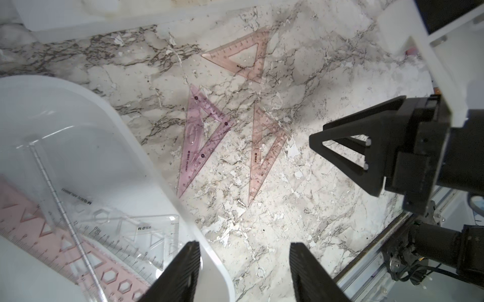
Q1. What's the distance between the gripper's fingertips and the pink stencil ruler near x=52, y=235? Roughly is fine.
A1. 19 centimeters

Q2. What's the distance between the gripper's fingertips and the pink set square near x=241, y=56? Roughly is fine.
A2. 23 centimeters

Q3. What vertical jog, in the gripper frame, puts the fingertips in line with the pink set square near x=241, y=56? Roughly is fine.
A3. up 10 centimeters

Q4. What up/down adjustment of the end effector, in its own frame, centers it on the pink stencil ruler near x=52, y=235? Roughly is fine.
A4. down 5 centimeters

